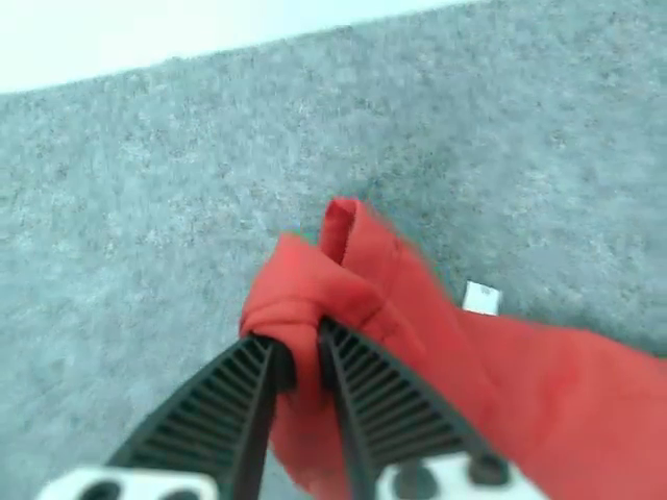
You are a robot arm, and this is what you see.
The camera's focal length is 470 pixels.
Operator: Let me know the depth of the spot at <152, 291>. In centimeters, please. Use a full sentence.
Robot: The spot at <152, 291> has a depth from the camera of 21cm.
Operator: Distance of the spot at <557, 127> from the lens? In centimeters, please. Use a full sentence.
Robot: The depth of the spot at <557, 127> is 23cm.
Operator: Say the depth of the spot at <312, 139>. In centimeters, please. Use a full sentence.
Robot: Looking through the camera, the spot at <312, 139> is about 23cm away.
